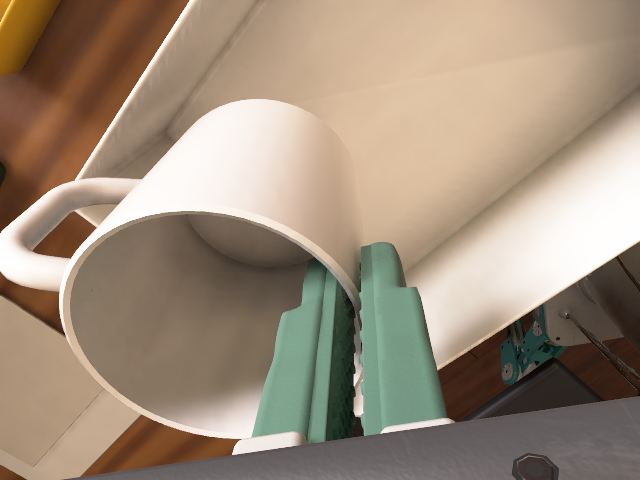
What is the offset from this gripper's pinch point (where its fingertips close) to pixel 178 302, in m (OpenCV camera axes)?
(-0.070, 0.014, 0.047)

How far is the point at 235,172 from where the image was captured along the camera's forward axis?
0.441 feet

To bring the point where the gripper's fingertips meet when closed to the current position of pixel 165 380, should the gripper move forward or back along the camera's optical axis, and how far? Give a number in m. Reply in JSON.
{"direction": "forward", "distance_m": 0.020}

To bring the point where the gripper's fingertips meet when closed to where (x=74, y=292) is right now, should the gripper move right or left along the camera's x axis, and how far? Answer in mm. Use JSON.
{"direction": "left", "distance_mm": 81}

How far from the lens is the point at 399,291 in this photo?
117 millimetres

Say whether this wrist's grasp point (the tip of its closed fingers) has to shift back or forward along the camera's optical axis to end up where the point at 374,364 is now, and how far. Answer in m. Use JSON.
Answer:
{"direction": "back", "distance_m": 0.055}

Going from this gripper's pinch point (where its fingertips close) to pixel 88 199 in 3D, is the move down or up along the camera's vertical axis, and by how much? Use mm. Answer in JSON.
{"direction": "up", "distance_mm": 27}

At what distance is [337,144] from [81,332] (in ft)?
0.375

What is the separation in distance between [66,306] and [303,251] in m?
0.118

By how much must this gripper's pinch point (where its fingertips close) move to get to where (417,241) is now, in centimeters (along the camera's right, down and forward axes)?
(6.5, -1.0, 23.2)

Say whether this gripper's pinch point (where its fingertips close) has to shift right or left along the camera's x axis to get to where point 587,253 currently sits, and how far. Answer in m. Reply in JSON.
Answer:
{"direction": "right", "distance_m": 0.123}

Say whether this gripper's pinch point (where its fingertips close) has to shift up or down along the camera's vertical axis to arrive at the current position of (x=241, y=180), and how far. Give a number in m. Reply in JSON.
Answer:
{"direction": "up", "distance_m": 0.027}

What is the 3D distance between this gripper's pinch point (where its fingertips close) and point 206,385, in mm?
73

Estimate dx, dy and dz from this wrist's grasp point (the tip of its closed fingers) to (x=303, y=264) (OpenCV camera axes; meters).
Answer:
(-0.020, 0.001, 0.085)

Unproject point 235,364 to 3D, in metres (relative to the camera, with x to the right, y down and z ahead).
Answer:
(-0.033, 0.048, 0.188)

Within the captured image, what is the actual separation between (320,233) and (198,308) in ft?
0.319

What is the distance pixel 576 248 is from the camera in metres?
0.253

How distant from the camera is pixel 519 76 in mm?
315

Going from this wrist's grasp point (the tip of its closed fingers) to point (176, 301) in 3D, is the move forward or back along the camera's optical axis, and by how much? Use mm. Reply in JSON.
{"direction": "forward", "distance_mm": 46}

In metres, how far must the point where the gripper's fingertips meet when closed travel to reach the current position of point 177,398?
0.077
